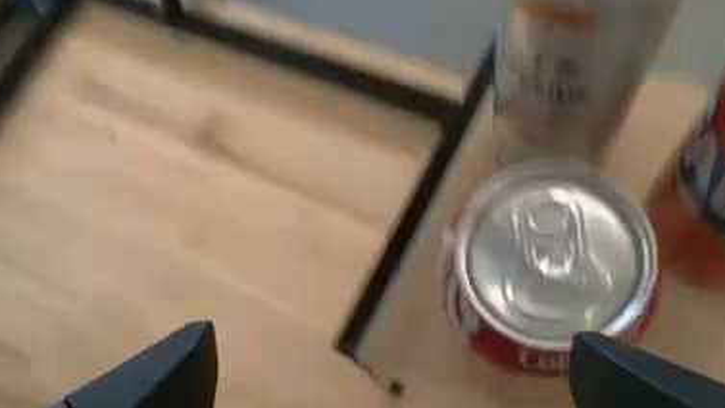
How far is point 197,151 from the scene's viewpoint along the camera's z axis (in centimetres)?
53.1

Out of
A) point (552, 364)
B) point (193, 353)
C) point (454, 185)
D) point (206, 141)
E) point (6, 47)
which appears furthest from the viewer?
point (6, 47)

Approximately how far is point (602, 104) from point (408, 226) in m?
0.095

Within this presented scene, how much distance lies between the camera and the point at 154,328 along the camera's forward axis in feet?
1.557

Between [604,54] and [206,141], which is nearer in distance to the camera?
[604,54]

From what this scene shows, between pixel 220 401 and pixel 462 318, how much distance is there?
314 millimetres

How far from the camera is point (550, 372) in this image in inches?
6.82

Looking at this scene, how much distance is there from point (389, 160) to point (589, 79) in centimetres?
29.3

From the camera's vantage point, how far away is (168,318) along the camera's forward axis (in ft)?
1.561

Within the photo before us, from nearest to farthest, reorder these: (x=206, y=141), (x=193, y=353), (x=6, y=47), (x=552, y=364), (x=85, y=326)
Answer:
(x=193, y=353), (x=552, y=364), (x=85, y=326), (x=206, y=141), (x=6, y=47)

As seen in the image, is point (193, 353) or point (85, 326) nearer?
point (193, 353)

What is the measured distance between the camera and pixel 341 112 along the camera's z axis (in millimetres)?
524

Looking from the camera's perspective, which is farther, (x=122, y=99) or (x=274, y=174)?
(x=122, y=99)

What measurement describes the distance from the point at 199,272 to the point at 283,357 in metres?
0.099

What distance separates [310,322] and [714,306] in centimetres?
26.9

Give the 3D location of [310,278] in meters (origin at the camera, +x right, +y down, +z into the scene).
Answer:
(-0.040, 0.057, 0.471)

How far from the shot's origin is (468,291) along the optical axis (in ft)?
0.576

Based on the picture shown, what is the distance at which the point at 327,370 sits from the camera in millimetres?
442

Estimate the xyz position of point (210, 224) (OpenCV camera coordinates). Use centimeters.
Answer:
(-12.3, 1.7, 50.3)

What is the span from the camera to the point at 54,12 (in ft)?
2.005

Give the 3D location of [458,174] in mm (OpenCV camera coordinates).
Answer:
(48, -15, 320)

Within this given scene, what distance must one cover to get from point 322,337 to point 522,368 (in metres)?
0.292

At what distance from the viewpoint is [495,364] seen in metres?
0.178
